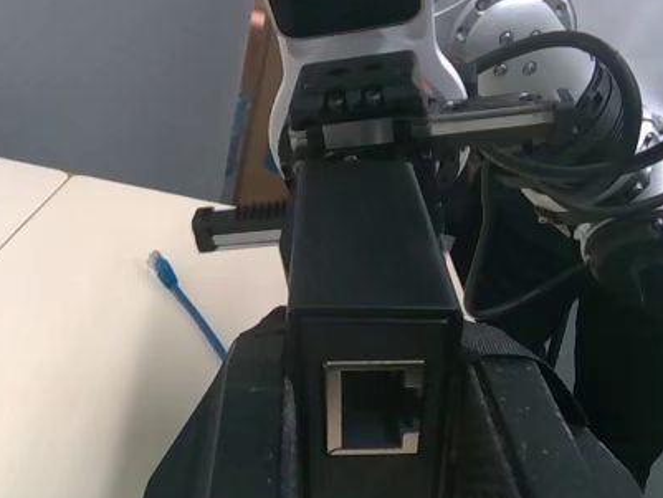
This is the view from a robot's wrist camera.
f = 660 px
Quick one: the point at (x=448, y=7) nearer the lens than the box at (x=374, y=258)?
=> no
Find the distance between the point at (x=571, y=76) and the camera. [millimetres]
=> approx. 278 millimetres
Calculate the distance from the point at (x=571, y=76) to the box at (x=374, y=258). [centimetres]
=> approx. 22.4 centimetres
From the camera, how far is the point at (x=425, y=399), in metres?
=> approx. 0.080 metres
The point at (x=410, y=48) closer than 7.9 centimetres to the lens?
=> no
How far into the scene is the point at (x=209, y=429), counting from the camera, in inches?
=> approx. 2.7 inches
